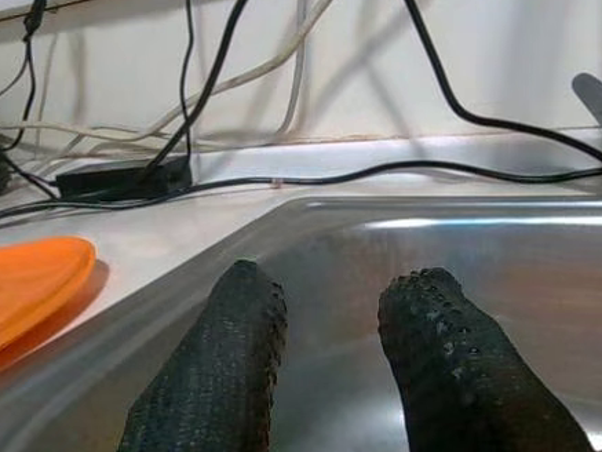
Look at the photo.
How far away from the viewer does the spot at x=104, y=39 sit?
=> 60.2 centimetres.
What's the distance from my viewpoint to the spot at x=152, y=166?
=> 54.5 centimetres.
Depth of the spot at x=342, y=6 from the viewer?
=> 48.7 centimetres.
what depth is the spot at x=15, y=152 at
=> 68.8 centimetres.
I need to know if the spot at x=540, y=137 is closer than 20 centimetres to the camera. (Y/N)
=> N.
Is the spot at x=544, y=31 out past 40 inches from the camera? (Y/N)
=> N.
